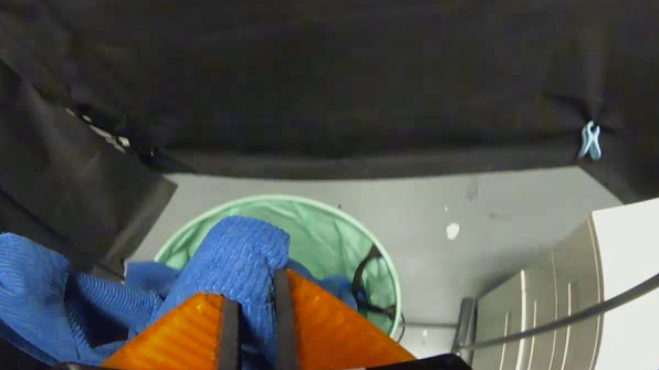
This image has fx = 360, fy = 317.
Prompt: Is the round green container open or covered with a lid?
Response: Open

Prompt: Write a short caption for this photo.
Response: A gripper with orange fingers holds blue fabric over a round green hamper.

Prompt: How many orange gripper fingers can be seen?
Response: Two

Prompt: Kindly provide the distance between the green laundry hamper at (341, 241) and the grey floor at (511, 219). Answer in mm.
Response: about 682 mm

Prompt: How far away does the green laundry hamper at (341, 241) sit from the point where this was shot? Answer in mm.
Response: about 663 mm

Prompt: From where this photo was taken, how far away is pixel (386, 82)? Answer in mm.
Response: about 790 mm

